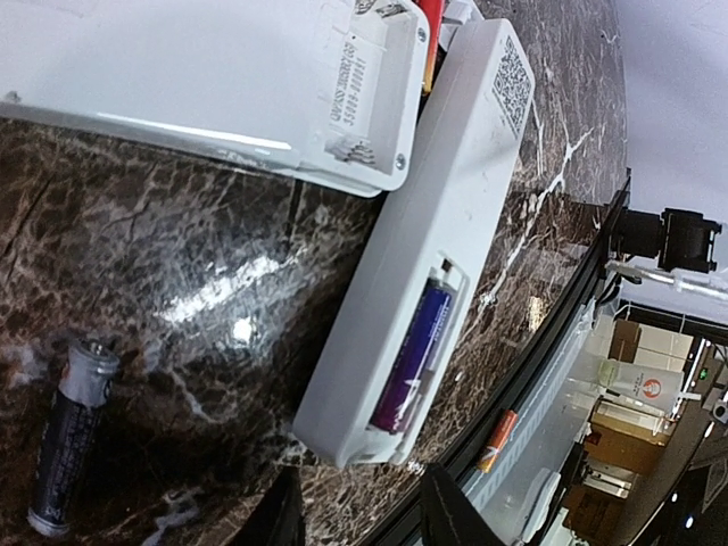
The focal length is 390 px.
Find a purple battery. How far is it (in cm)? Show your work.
Pixel: (433, 307)
Edges: (385, 431), (443, 286)
Apparent size = sqrt((443 - 385)^2 + (431 - 286)^2) = 156 px
Real size: about 4.3 cm
Depth = focal length * real size / apparent size = 390 * 4.3 / 156 = 10.8 cm
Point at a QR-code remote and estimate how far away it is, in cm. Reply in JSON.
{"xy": [512, 88], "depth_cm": 11.3}
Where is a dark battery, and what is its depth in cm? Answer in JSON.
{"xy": [89, 370], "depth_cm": 5.3}
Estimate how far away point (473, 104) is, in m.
0.100
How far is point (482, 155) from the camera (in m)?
0.106
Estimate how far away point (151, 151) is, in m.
0.063
